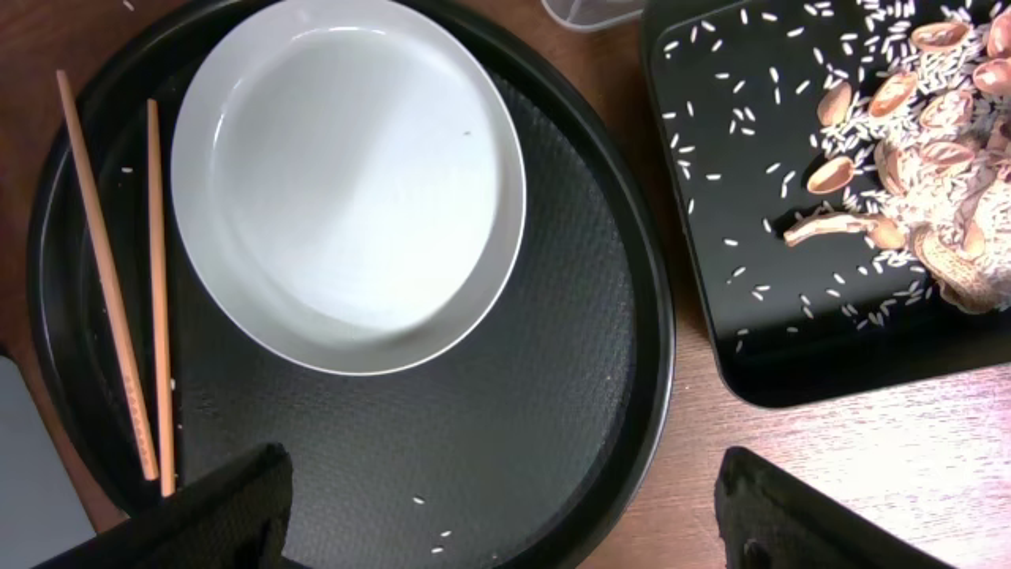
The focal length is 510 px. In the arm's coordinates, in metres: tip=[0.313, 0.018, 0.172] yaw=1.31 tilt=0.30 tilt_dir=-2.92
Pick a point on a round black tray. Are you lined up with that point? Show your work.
Round black tray: at (507, 433)
Spot straight below the gripper: (551, 294)
Gap right in the image ~ -0.022 m
Gap up in the image ~ -0.079 m
Image right, in the arm's axes = (cos(yaw), sin(yaw)) = (cos(1.31), sin(1.31)) = (0.258, 0.966)
Image up, in the arm's axes = (-sin(yaw), cos(yaw)) = (-0.966, 0.258)
Move = gap right * image right + gap up * image up = -0.022 * (0.258, 0.966) + (-0.079) * (-0.966, 0.258) = (0.071, -0.042) m
New position = tip + move = (0.313, 0.018) + (0.071, -0.042) = (0.384, -0.024) m
Distance to move = sqrt(0.071**2 + (-0.042)**2) = 0.082 m
Lined up (within 0.02 m)? 0.082 >= 0.02, so no
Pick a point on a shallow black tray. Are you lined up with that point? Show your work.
Shallow black tray: at (823, 362)
Spot straight below the gripper: (551, 294)
Gap right in the image ~ 0.133 m
Gap up in the image ~ -0.028 m
Image right, in the arm's axes = (cos(yaw), sin(yaw)) = (cos(1.31), sin(1.31)) = (0.258, 0.966)
Image up, in the arm's axes = (-sin(yaw), cos(yaw)) = (-0.966, 0.258)
Move = gap right * image right + gap up * image up = 0.133 * (0.258, 0.966) + (-0.028) * (-0.966, 0.258) = (0.061, 0.121) m
New position = tip + move = (0.313, 0.018) + (0.061, 0.121) = (0.374, 0.139) m
Distance to move = sqrt(0.061**2 + 0.121**2) = 0.136 m
Lined up (within 0.02 m)? 0.136 >= 0.02, so no
